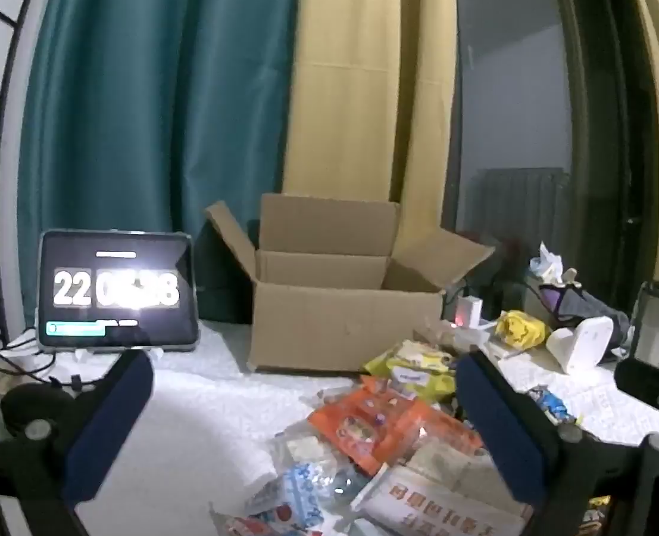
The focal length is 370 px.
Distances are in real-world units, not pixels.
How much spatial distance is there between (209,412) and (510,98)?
1.165m

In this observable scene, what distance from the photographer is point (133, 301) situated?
1.557ft

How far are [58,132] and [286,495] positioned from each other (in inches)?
23.75

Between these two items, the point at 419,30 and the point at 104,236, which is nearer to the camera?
the point at 104,236

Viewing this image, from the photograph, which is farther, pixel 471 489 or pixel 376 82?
pixel 376 82

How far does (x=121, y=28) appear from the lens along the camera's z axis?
0.435 meters

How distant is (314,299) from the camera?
0.468 metres

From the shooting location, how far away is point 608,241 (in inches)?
40.92

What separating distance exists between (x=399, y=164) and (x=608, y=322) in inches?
19.08

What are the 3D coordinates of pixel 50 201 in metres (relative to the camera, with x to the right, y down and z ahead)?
(-0.460, -0.107, 0.471)

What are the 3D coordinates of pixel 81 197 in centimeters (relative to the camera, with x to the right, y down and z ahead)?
(-42.1, -11.7, 51.2)

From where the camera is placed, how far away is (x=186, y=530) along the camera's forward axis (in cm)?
20.7

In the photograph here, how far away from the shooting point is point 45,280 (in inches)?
15.91

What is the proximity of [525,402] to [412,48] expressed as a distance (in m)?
0.697

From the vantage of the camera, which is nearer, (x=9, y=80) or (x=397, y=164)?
(x=9, y=80)

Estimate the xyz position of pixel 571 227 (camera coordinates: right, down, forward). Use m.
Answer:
(0.931, -0.141, 1.172)

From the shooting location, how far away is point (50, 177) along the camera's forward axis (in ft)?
1.499

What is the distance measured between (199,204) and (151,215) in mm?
86

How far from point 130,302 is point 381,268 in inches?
18.67

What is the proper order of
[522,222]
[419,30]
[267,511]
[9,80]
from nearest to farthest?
[267,511]
[9,80]
[419,30]
[522,222]

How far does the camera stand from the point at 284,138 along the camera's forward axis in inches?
25.07

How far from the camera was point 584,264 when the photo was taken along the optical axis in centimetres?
113.2

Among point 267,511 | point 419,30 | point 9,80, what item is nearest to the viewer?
point 267,511
